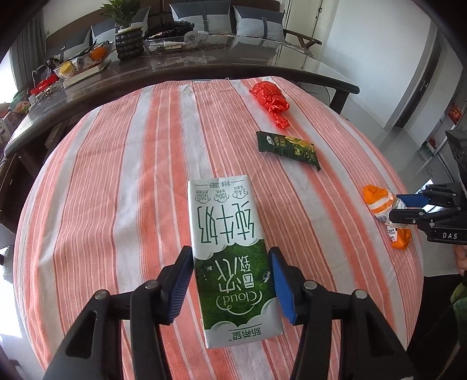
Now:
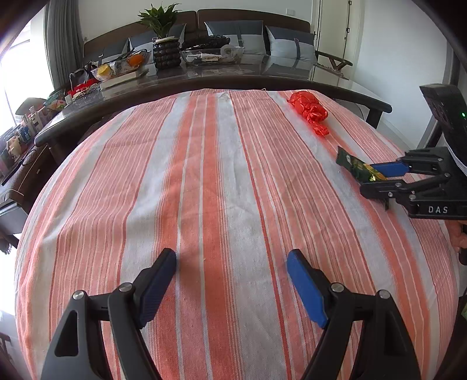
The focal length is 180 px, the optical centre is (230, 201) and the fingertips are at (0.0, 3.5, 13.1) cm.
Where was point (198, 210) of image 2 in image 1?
[172, 215]
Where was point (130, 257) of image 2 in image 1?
[122, 265]
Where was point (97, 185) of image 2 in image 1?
[77, 199]
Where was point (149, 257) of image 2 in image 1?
[138, 263]
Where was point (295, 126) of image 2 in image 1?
[256, 119]
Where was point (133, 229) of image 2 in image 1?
[120, 240]
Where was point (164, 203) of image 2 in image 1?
[142, 212]
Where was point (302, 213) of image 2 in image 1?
[262, 210]
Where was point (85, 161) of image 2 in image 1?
[61, 174]
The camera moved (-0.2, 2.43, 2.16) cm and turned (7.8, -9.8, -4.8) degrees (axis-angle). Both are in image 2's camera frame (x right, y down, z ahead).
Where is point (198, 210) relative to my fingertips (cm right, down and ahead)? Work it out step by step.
In image 1: (172, 215)
Lens distortion: small
Without the rotation = (172, 215) rotated by (-7.8, 9.8, 4.8) degrees = (202, 235)
Disparity in y = 235 - 210 = 25 px
Pixels from centre = 235 - 201 = 34 px
Depth = (focal length × move down - pixels from centre × move ahead) / disparity = (180 × 2.43 - 34 × 2.16) / 25 = (437.4 - 73.44) / 25 = 363.96 / 25 = 14.6 cm
Right of the camera = (x - centre x) × depth / focal length = (198 - 230) × 14.6 / 180 = -2.6 cm
Down from the camera = (y - centre y) × depth / focal length = (210 - 201) × 14.6 / 180 = 0.7 cm
Offset = (right, down, depth) - fingertips = (-2.6, 0.7, 14.6) - (0.0, 3.5, 13.1) = (-2.6, -2.8, 1.5) cm
Between the fingers? no
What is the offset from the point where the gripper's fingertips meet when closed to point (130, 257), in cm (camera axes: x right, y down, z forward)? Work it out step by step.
In image 1: (122, 265)
Lens distortion: too large to triangulate
Estimated depth ≈ 11.2 cm
Right of the camera ≈ -7.3 cm
Down from the camera ≈ 4.1 cm
Offset = (right, down, depth) - fingertips = (-7.3, 4.1, 11.2) - (0.0, 3.5, 13.1) = (-7.3, 0.6, -1.9) cm
Between the fingers? no
